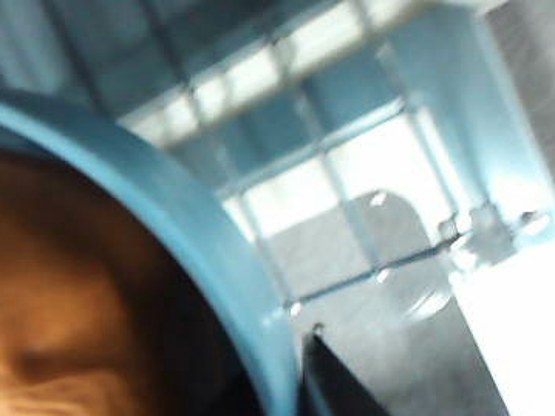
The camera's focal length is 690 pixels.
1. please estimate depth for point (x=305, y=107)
8 in
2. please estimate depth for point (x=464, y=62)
7 in
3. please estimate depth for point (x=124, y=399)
4 in
